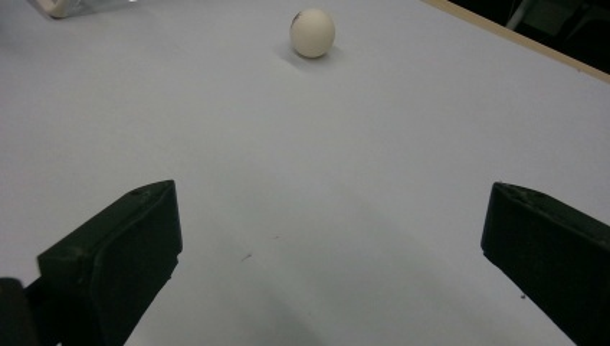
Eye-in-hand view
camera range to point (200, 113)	221 millimeters
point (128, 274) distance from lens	64 millimeters
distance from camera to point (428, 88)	276 millimeters
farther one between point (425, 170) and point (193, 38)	point (193, 38)
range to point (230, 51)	272 millimeters
